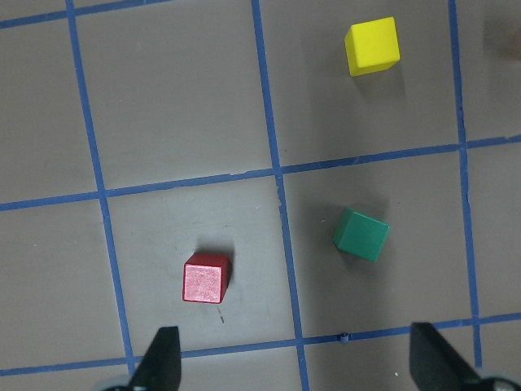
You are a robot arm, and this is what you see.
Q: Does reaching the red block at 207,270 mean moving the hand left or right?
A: left
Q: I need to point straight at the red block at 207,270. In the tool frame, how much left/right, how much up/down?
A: 8.3 cm left, 6.7 cm down
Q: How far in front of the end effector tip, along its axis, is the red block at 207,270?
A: 29.5 cm
